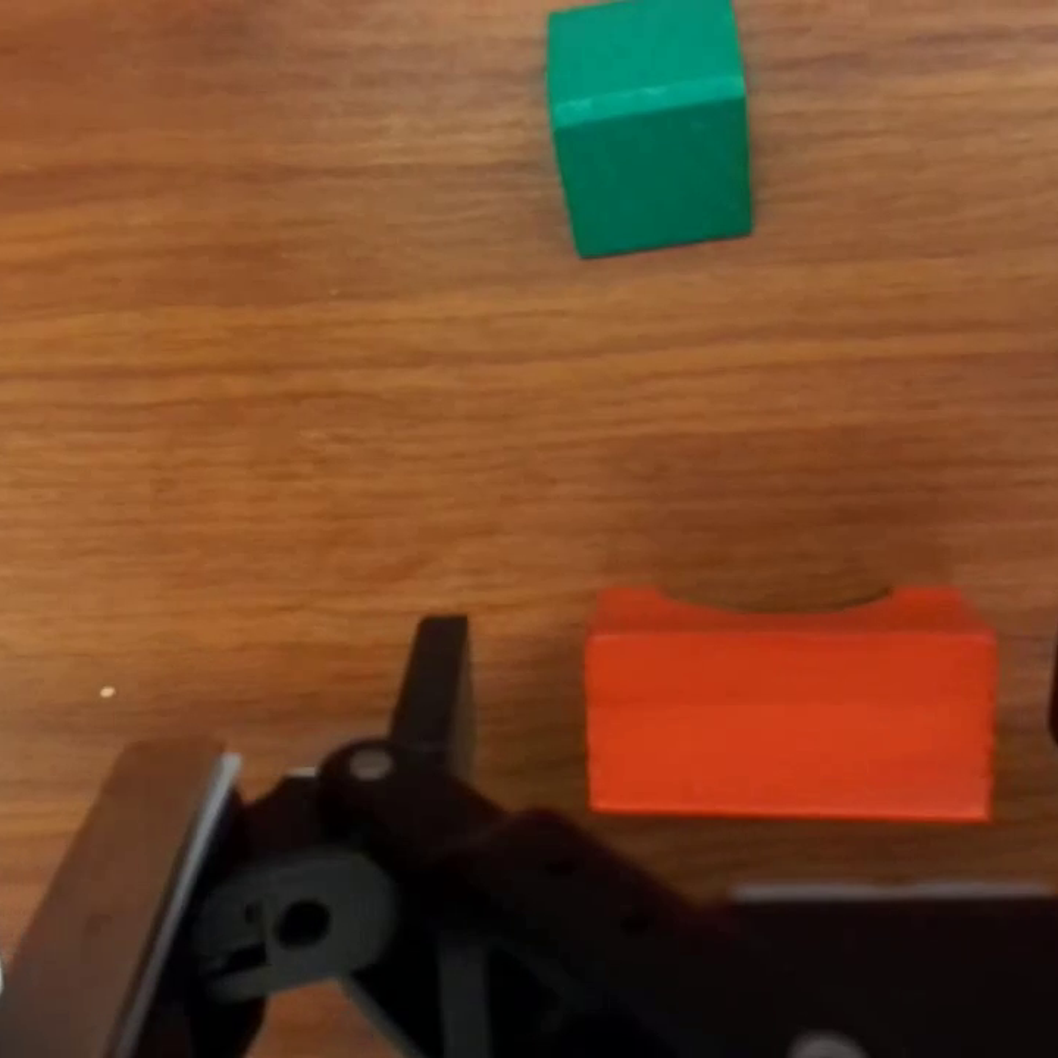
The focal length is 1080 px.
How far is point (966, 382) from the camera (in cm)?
18.2
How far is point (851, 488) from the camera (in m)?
0.188
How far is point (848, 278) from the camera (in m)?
0.182
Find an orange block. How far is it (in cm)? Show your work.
Position in the image: (764, 714)
Opposite edges: (588, 703), (994, 703)
Size in the image = 994 - 588 = 406 px
Real size ≈ 6.1 cm
Distance = focal length × real size / size in the image = 1080 × 6.1 / 406 = 16.2 cm
